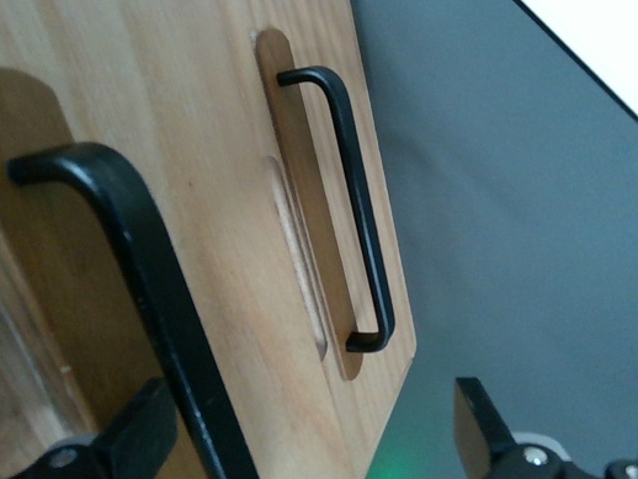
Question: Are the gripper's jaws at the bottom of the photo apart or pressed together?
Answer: The jaws are apart, with a wide gap between them.

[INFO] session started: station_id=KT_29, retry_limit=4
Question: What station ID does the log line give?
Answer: The station ID is KT_29.

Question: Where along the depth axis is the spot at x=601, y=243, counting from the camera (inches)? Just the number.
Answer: 13.0

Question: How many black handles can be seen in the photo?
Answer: Two black handles

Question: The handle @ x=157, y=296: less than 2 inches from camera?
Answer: no

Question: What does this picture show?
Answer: It is a close, tilted view of light wood with black bar handles over brown strips, a blue-grey surface behind, and parts of a gripper along the bottom edge.

